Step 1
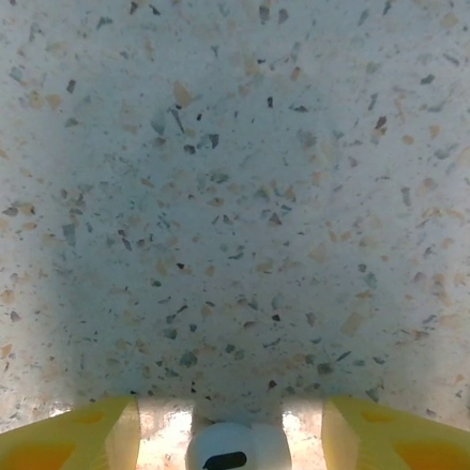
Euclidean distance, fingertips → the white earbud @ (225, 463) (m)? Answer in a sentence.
The distance separating the white earbud @ (225, 463) from the fingertips is 0.013 metres.
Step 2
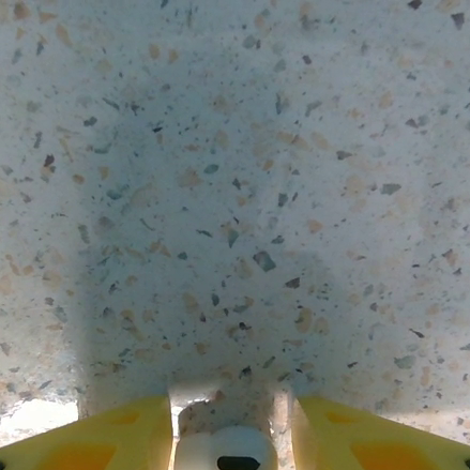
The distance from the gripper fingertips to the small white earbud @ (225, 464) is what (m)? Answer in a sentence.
The small white earbud @ (225, 464) is located 0.011 metres from the end effector's fingertips.
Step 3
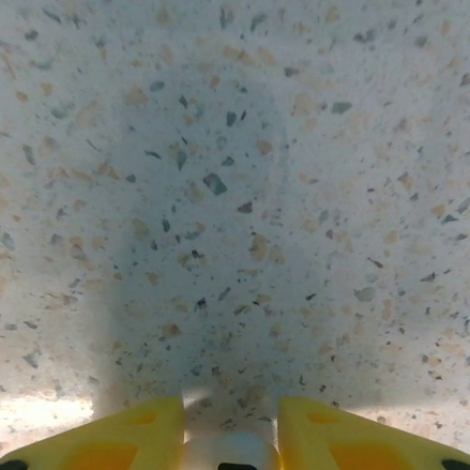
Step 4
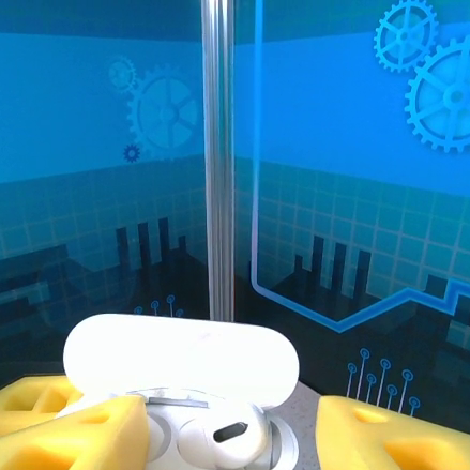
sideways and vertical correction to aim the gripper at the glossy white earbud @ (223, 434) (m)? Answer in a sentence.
The horizontal and vertical correction to target the glossy white earbud @ (223, 434) is 0.002 metres to the left and 0.008 metres down.
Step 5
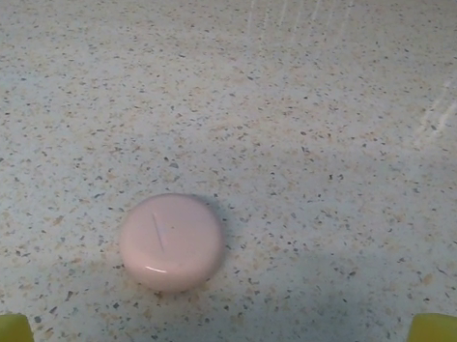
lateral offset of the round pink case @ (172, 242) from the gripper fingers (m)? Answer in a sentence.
To be in line with the round pink case @ (172, 242), the fingertips should slide 0.020 metres to the left.
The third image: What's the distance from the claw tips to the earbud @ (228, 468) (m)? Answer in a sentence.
Distance from the claw tips to the earbud @ (228, 468) is estimated at 0.011 metres.
